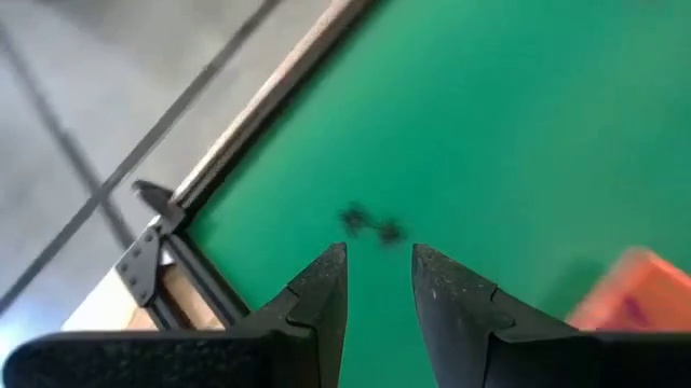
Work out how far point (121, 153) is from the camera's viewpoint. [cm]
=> 162
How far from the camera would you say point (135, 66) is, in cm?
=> 174
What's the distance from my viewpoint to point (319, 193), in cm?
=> 34
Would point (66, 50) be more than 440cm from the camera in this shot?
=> no
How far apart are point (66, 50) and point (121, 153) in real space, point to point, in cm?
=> 87
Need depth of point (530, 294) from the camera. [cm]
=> 27
